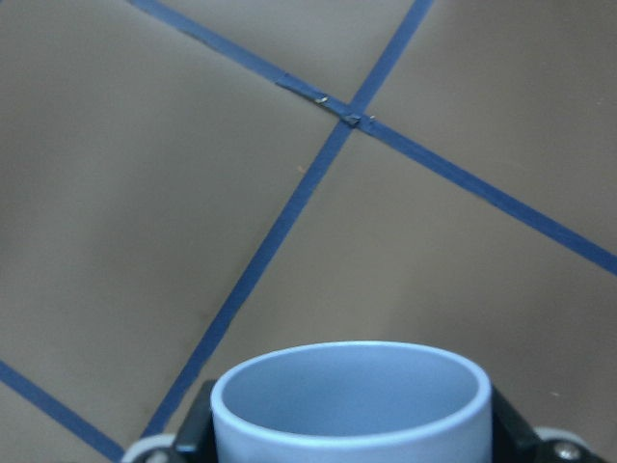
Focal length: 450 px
**Question:** From where this photo was taken, how far away is the point at column 72, row 47? (in mm)
**Answer:** Relative to the camera, the point at column 72, row 47 sits at a depth of 284 mm.

**Question:** depth of the point at column 282, row 205
(in mm)
**Answer:** The camera is separated from the point at column 282, row 205 by 265 mm.

**Question:** is the camera less than 140 mm away from the point at column 516, row 215
Reply YES or NO.
**Answer:** NO.

**Question:** Is the camera closer to the point at column 451, row 370 than to the point at column 283, row 177? Reply YES or NO.
**Answer:** YES.

**Question:** Depth reading at the point at column 80, row 372? (in mm)
**Answer:** The z-distance from the camera to the point at column 80, row 372 is 260 mm.

**Question:** I want to know how far the point at column 72, row 47 is from the point at column 283, row 177. (in mm)
**Answer:** The estimated distance from the point at column 283, row 177 to the point at column 72, row 47 is 161 mm.

**Question:** Find the distance between the point at column 310, row 34 and the camera. (in mm)
**Answer:** In camera coordinates, the point at column 310, row 34 has a depth of 275 mm.

**Question:** Kindly provide the distance between the point at column 282, row 205 and the point at column 80, row 372. (in mm)
**Answer:** The point at column 282, row 205 and the point at column 80, row 372 are 153 mm apart.

